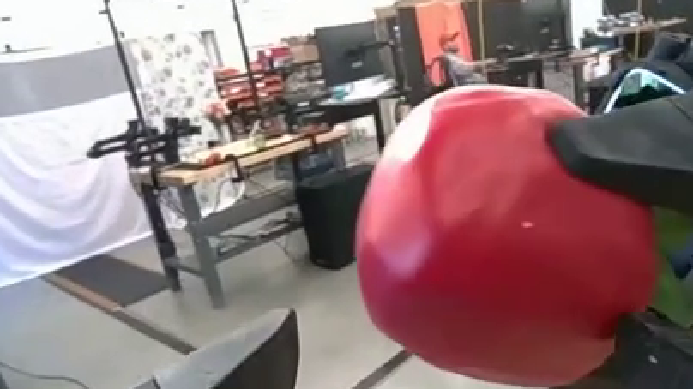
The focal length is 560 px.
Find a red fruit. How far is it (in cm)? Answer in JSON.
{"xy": [508, 251], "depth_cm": 9.8}
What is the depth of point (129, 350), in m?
3.063
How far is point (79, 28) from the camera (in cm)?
447.7
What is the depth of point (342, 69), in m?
4.334
